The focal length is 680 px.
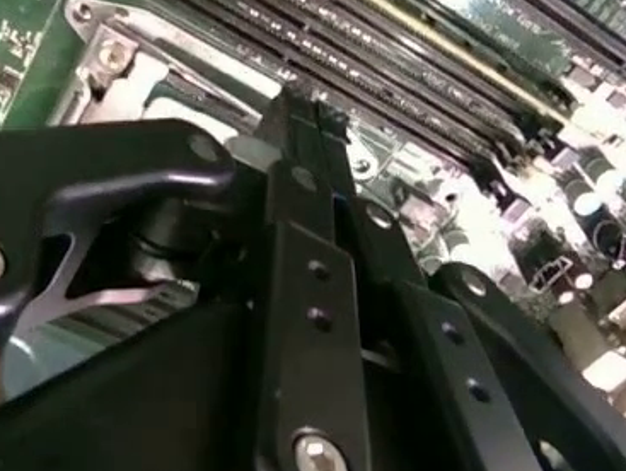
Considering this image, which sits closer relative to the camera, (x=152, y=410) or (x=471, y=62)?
(x=152, y=410)

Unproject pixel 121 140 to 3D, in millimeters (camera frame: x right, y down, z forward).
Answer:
(-29, -14, 101)

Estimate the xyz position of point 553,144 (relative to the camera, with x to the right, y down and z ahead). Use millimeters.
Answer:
(68, -26, 197)

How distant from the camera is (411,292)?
0.10 metres

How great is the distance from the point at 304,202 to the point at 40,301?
4.4 cm

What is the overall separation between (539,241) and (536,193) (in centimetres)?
3.8

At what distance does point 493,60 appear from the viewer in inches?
7.50

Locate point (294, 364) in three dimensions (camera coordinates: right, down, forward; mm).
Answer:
(-2, 14, 75)

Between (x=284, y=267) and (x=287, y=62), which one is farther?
(x=287, y=62)

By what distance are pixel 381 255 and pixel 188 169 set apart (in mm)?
34

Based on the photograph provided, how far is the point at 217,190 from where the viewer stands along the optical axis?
107 millimetres

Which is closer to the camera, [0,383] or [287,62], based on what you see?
[0,383]

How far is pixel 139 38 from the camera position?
17.7 cm

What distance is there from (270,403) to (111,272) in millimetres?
46

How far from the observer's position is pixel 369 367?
93mm

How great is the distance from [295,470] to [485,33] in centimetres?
15.5

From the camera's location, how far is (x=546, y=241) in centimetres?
23.3

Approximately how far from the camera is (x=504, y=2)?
0.18 m

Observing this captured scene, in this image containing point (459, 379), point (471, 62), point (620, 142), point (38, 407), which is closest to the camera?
point (38, 407)

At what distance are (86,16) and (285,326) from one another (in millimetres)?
133

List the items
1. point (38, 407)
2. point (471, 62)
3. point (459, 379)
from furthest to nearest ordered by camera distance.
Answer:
point (471, 62) > point (459, 379) > point (38, 407)

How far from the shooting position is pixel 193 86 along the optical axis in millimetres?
186

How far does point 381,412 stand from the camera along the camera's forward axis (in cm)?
8.6
